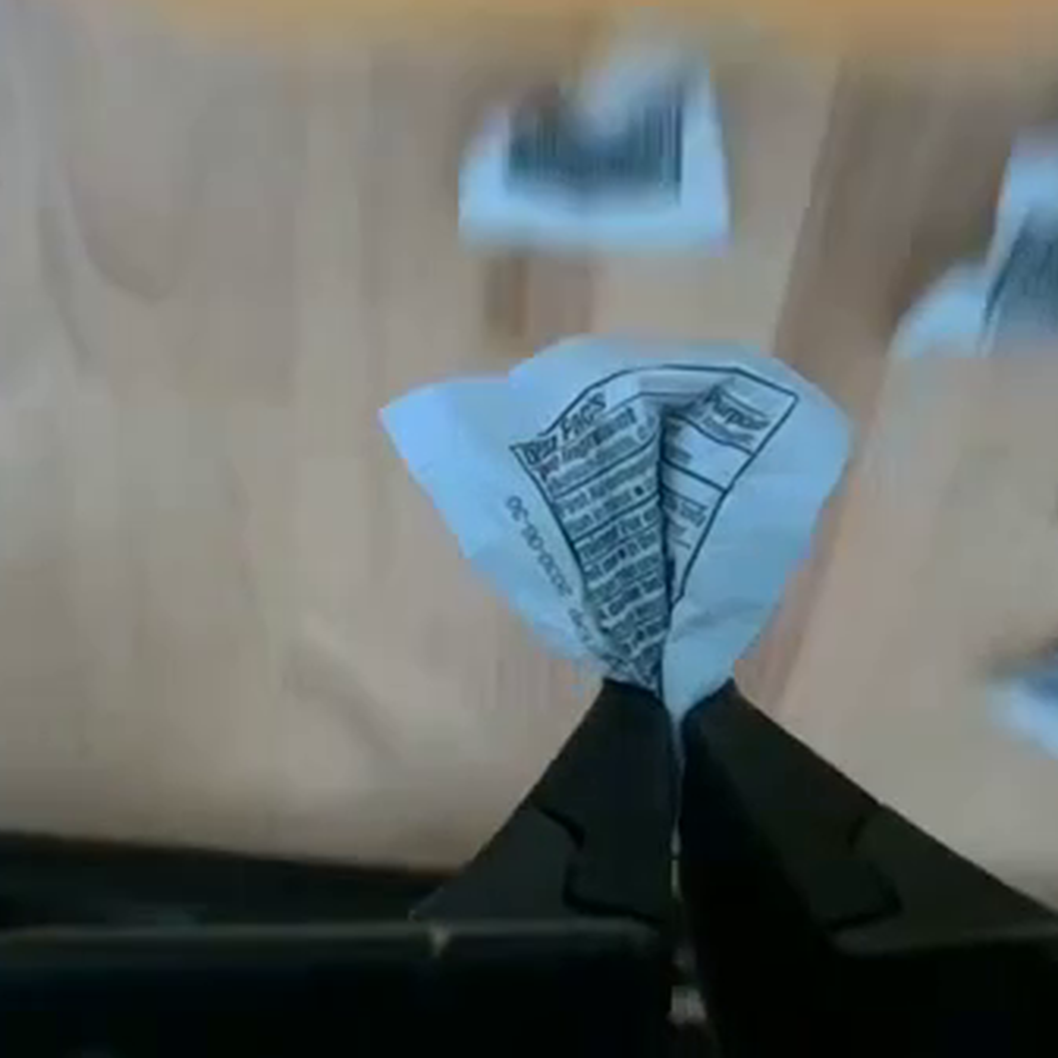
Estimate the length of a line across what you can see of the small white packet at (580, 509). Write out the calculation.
Actual size ≈ 3.0 cm
Edges: (525, 617), (666, 344)
Apparent size = √((666 - 525)² + (617 - 344)²) = 307 px
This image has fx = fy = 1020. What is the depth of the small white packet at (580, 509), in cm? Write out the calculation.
Depth = focal length · actual size / apparent size = 1020 · 3.0 / 307 = 10.0 cm
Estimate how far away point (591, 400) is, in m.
0.100
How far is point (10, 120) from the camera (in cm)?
17.4
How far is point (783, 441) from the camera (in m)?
0.102
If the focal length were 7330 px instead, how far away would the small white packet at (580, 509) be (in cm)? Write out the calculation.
Depth = focal length · actual size / apparent size = 7330 · 3.0 / 307 = 71.6 cm
